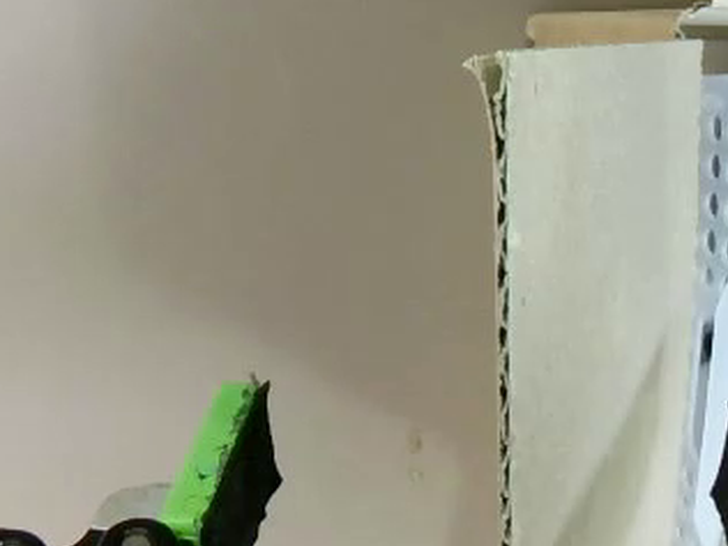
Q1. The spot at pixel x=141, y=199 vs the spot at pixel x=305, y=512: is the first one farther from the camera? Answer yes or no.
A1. no

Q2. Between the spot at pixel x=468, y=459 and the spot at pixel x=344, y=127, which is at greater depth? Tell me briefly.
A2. The more distant is the spot at pixel x=468, y=459.

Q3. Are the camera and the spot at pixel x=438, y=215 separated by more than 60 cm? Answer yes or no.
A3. no

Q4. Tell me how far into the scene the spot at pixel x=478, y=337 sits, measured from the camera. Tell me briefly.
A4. Around 30.2 cm.

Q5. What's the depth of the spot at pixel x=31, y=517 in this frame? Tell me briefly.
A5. Around 28.6 cm.

